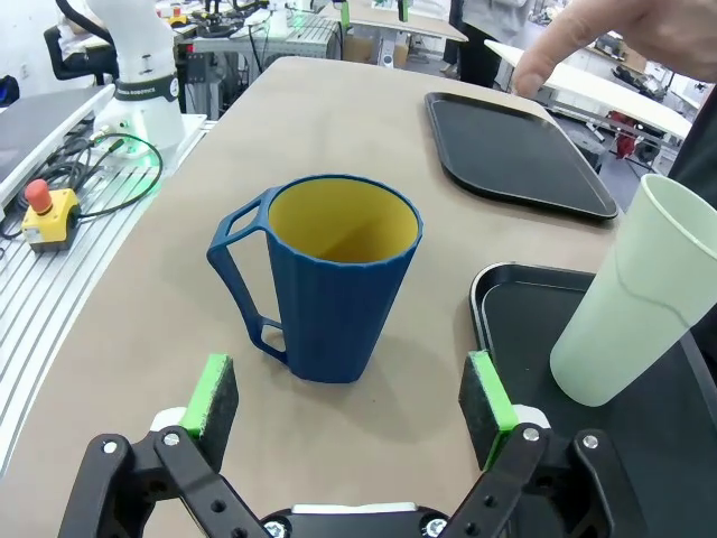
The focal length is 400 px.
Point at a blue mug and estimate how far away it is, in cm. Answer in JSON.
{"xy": [344, 234], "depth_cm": 24.5}
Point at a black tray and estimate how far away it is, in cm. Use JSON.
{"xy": [658, 420], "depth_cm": 25.9}
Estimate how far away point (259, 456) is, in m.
0.218
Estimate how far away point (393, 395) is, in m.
0.261
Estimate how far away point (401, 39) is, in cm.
322.2
